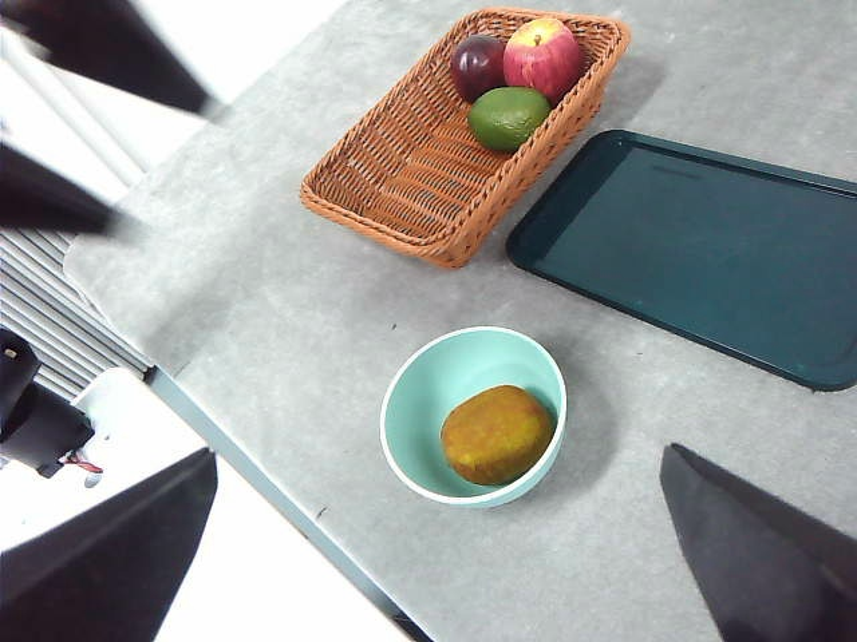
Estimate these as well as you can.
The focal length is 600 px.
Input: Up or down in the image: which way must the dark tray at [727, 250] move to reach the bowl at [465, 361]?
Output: down
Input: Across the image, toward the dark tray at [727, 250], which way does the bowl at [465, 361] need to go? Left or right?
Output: right
